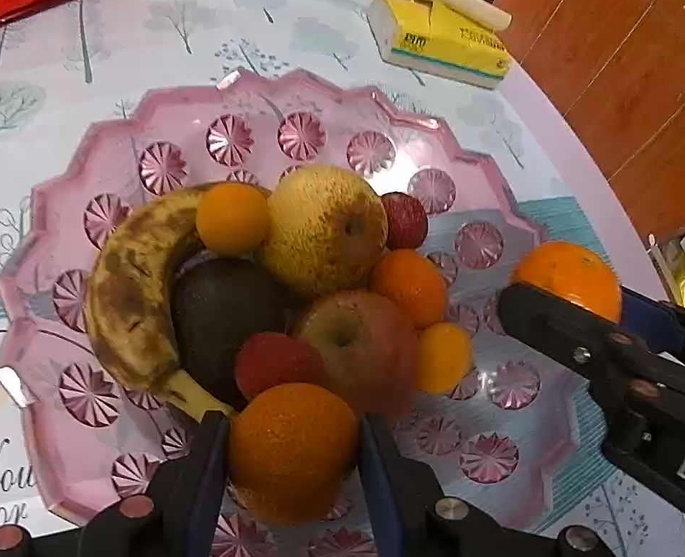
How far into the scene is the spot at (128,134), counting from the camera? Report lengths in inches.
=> 7.7 in.
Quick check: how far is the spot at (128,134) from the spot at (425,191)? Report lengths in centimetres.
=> 17.4 cm.
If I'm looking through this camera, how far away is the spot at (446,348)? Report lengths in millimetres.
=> 216 mm.
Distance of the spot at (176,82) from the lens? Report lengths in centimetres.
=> 31.3 cm.
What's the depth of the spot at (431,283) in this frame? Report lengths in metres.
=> 0.226 m.
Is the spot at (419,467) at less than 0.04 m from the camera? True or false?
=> False.
